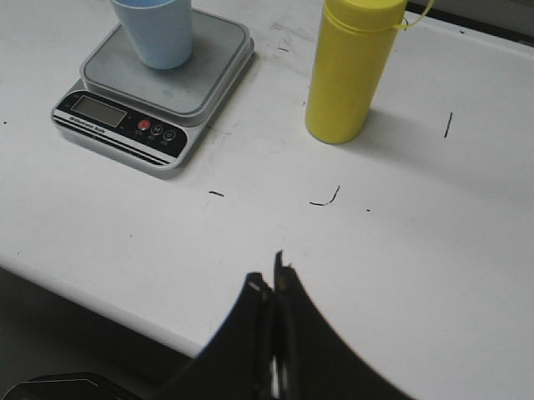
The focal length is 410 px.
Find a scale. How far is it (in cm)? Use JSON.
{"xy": [138, 114], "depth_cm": 41.7}
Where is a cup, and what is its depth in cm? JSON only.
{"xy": [158, 28], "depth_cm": 36.9}
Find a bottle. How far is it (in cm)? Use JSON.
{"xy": [359, 29], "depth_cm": 30.3}
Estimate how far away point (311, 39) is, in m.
0.510
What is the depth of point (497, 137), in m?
0.444
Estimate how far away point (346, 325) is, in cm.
34.3
